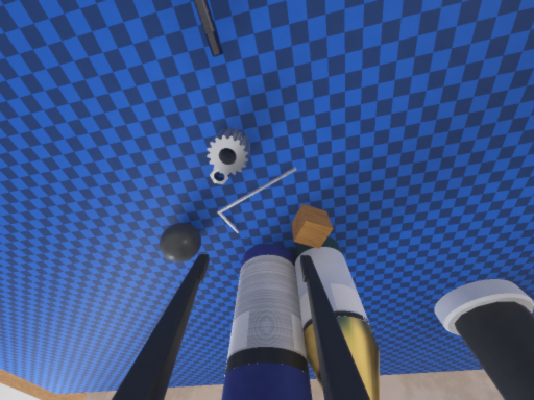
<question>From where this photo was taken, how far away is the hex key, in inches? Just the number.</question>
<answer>7</answer>
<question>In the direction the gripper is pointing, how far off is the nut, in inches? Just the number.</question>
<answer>2</answer>
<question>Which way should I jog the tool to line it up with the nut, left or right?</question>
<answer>left</answer>
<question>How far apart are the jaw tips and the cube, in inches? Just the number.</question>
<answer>2</answer>
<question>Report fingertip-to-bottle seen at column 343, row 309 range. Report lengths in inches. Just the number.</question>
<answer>3</answer>
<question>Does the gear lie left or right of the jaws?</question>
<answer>left</answer>
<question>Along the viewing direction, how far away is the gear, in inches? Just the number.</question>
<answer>6</answer>
